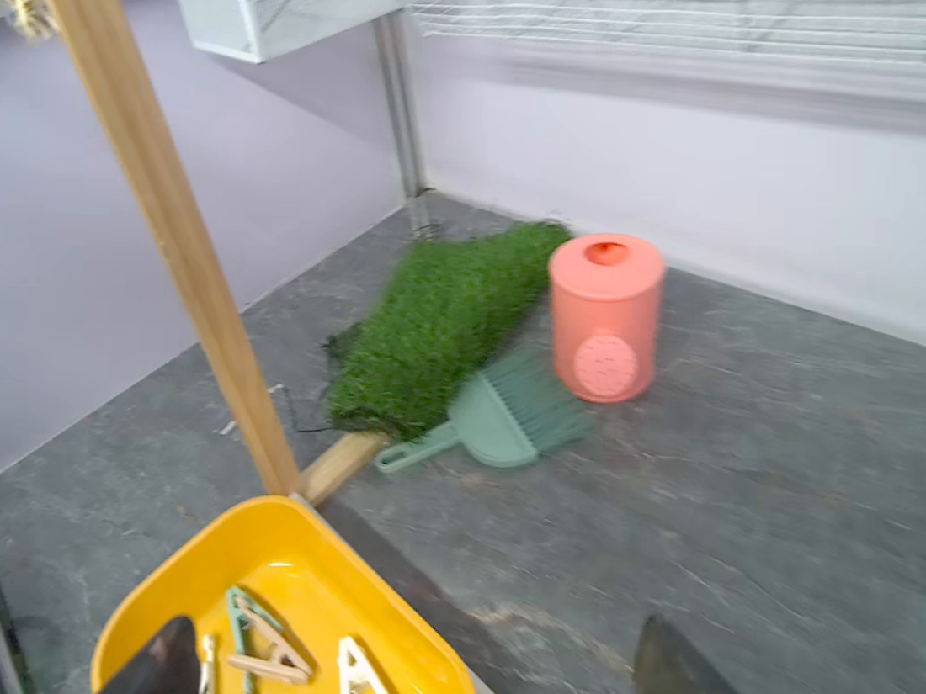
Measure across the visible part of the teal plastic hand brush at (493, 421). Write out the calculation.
Real size ≈ 18.3 cm
Endpoints: (392, 472), (564, 386)
Size in the image = √((564 − 392)² + (472 − 386)²) = 192 px
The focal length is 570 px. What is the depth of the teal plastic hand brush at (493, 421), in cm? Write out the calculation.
Distance = focal length × real size / size in the image = 570 × 18.3 / 192 = 54.3 cm
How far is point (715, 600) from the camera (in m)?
0.389
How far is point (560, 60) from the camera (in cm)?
66.9
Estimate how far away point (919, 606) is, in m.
0.366
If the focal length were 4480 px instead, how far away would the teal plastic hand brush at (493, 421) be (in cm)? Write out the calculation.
Distance = focal length × real size / size in the image = 4480 × 18.3 / 192 = 427.0 cm
